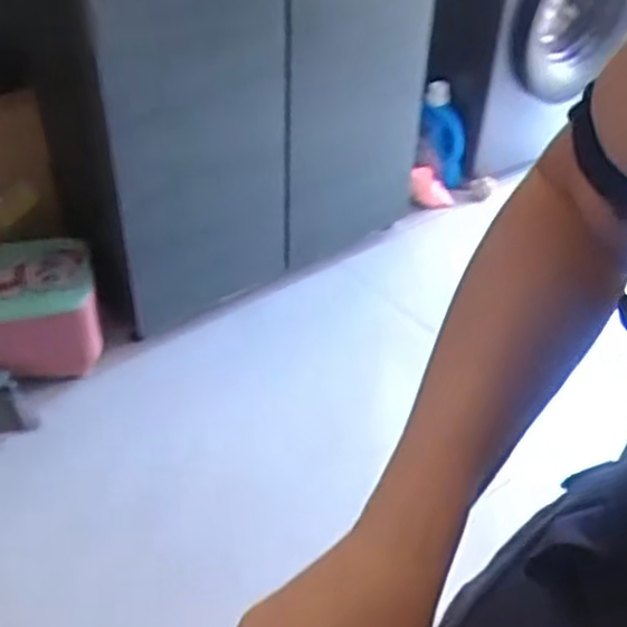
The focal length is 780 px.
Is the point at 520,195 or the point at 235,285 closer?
the point at 520,195

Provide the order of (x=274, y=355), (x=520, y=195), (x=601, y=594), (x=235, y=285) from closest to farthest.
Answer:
1. (x=601, y=594)
2. (x=520, y=195)
3. (x=274, y=355)
4. (x=235, y=285)

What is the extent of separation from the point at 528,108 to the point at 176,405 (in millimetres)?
1157

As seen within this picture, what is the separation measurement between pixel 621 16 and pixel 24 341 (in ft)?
5.635

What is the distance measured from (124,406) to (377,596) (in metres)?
1.418

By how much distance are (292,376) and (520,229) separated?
1.429 m

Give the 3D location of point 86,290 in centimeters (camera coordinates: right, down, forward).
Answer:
(-45.5, -4.7, 156.8)

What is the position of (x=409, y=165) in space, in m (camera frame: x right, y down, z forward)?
(0.248, -0.380, 2.039)

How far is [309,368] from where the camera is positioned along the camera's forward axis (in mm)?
1814

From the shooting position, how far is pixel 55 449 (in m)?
1.562

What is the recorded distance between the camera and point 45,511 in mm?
1522

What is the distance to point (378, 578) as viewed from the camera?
294mm

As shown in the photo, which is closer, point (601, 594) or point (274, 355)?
point (601, 594)

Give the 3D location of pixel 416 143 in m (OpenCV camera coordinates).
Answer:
(0.260, -0.429, 2.000)

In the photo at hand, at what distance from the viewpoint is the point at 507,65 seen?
189.2 cm

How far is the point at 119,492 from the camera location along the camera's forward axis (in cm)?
161.3

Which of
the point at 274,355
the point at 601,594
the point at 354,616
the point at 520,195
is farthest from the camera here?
the point at 274,355

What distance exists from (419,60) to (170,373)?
0.892 m

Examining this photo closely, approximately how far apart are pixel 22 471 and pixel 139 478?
0.778ft

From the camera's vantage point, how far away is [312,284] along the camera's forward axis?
180.8 cm

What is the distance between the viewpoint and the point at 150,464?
166.0 cm

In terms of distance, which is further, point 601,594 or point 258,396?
point 258,396

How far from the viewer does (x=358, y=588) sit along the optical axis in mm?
291
